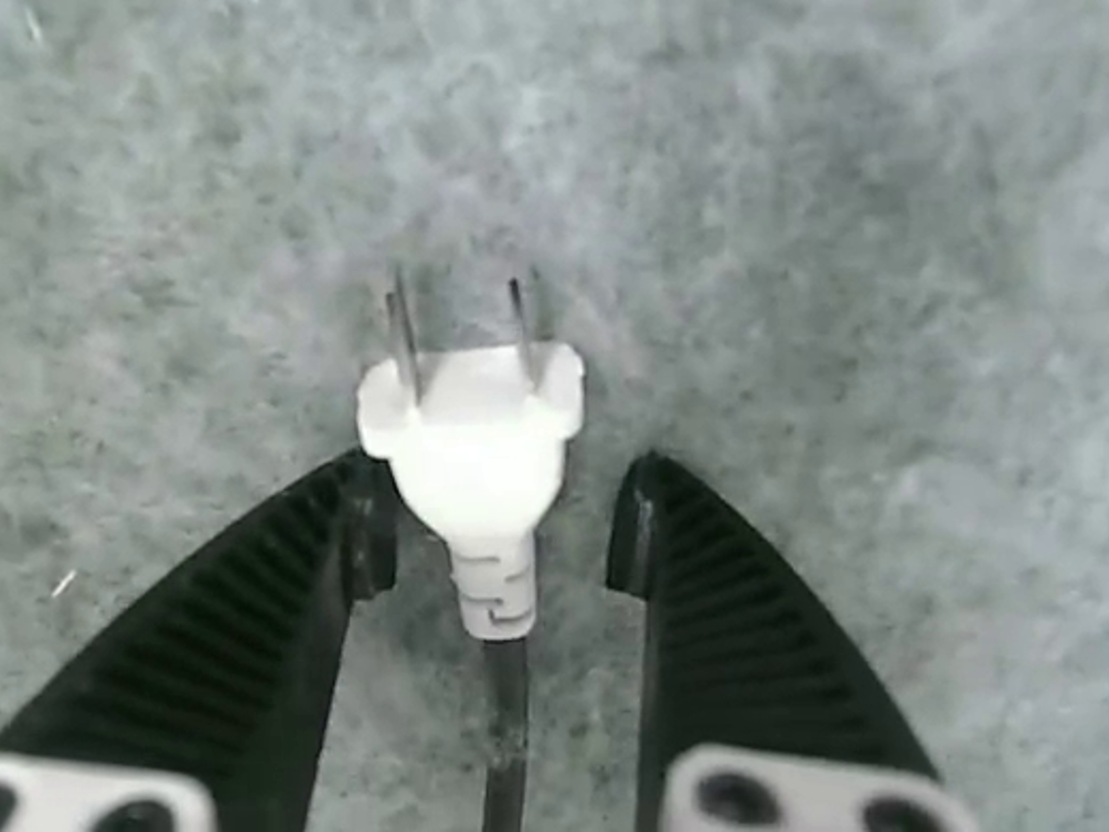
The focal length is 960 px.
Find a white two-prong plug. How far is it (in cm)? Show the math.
Pixel: (474, 425)
Edge pixels: (359, 427), (562, 475)
Size in pixels = sqrt((562 - 359)**2 + (475 - 427)**2) = 209 px
Physical size ~ 2.3 cm
Distance from the camera = focal length * physical size / size in pixels = 960 * 2.3 / 209 = 10.6 cm
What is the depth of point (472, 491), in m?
0.105
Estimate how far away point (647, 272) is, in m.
0.105
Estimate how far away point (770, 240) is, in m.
0.104
